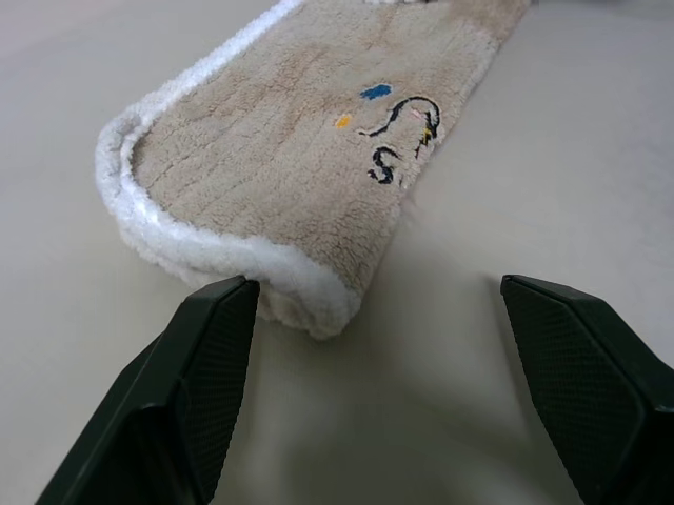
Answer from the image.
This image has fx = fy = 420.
Does point (x=666, y=315) sit beyond the 7 in mark from the camera? True or false? false
Does point (x=334, y=167) sit beyond the 7 in mark from the camera? True or false? false
Does point (x=279, y=464) sit beyond the 6.3 in mark from the camera? True or false? false
Does point (x=668, y=284) sit beyond the 2.9 in mark from the camera? True or false? true
Does point (x=355, y=450) sit beyond the 5.8 in mark from the camera? True or false? false
